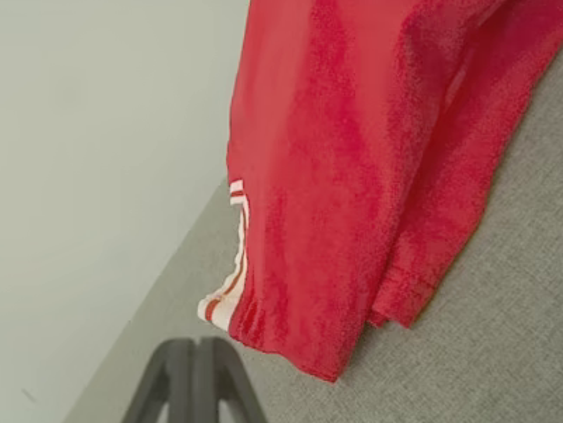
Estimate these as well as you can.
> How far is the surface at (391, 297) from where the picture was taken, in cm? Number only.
22.5
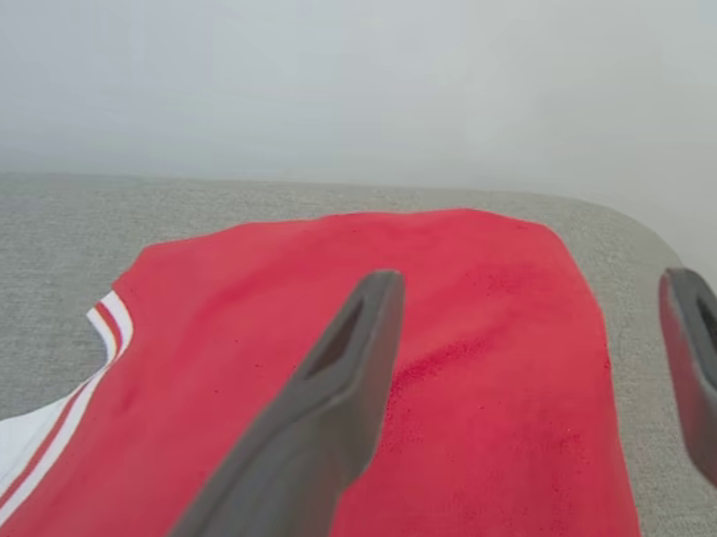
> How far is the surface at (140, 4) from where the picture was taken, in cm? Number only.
45.2
